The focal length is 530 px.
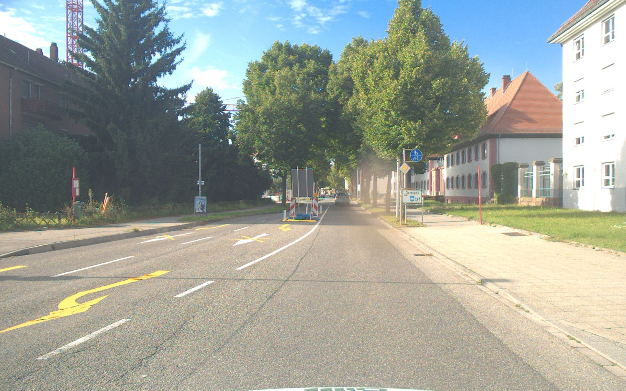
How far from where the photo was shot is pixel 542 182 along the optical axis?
138ft

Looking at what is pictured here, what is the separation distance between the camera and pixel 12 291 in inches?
325

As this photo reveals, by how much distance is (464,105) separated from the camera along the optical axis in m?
25.1

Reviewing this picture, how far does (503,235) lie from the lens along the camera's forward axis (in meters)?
19.0

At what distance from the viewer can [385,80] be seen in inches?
990

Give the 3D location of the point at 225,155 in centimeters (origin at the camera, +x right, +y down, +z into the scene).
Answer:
(-1012, -385, 5730)

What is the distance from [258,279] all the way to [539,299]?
188 inches

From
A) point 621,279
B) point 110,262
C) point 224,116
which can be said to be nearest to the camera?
point 621,279

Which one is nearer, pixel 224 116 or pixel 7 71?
pixel 7 71

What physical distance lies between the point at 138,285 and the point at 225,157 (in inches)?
1940

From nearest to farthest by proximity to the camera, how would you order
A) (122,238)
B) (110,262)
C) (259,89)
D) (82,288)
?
(82,288)
(110,262)
(122,238)
(259,89)

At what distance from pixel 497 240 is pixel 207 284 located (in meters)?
10.9

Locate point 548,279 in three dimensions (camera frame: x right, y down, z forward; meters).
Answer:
(4.16, 1.50, 9.50)

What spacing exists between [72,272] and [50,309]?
10.8 feet

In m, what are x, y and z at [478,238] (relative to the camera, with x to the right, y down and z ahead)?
(5.46, 1.50, 17.93)

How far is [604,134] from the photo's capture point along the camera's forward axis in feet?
104

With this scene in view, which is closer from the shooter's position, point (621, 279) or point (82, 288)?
point (82, 288)

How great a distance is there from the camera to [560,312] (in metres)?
7.13

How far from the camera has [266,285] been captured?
8.97m

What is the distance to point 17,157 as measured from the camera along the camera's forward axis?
98.8 ft

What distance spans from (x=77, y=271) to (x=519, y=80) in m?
58.0

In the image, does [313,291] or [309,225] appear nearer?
[313,291]

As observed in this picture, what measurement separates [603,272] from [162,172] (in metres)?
30.2
